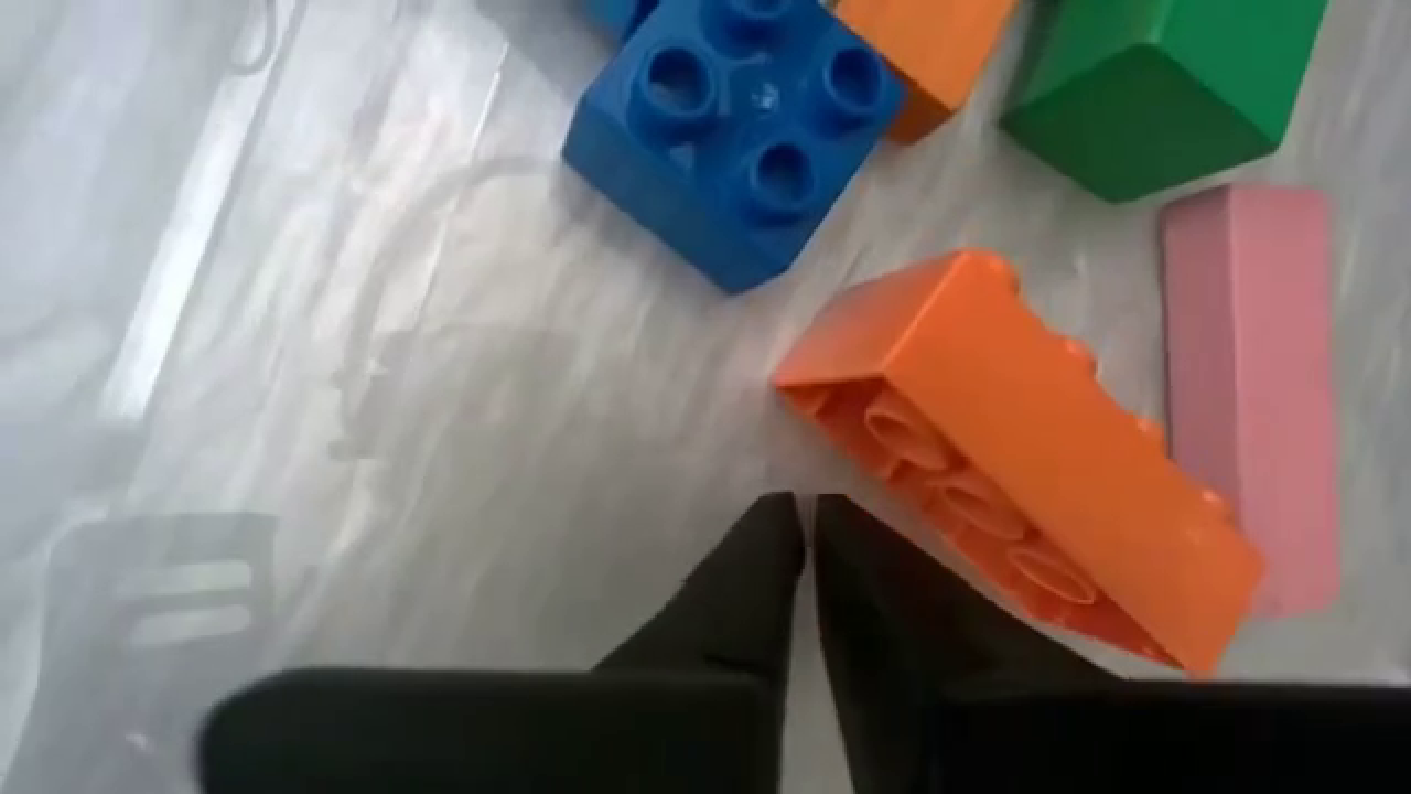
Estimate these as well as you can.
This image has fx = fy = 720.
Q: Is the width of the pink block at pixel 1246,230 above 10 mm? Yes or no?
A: Yes
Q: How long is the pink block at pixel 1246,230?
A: Tip to tip, the pink block at pixel 1246,230 measures about 73 mm.
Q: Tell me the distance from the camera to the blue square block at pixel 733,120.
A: Seen from the camera, the blue square block at pixel 733,120 lies at a depth of 87 mm.
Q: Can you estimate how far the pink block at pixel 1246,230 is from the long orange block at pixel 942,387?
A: The distance of the long orange block at pixel 942,387 from the pink block at pixel 1246,230 is about 82 mm.
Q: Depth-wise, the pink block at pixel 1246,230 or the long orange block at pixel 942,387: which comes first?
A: Looking at the pink block at pixel 1246,230 and the long orange block at pixel 942,387, the camera sits closer to the long orange block.
